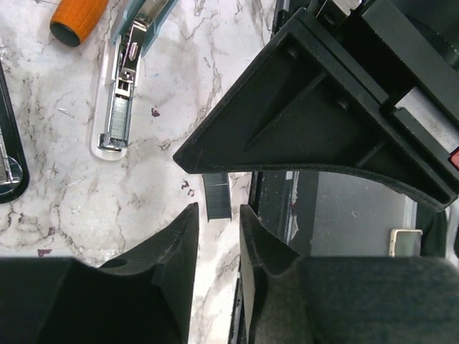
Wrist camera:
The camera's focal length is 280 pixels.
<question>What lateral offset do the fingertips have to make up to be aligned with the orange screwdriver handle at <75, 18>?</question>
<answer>left by 10.9 cm</answer>
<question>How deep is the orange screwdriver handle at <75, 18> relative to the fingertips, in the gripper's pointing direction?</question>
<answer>14.1 cm</answer>
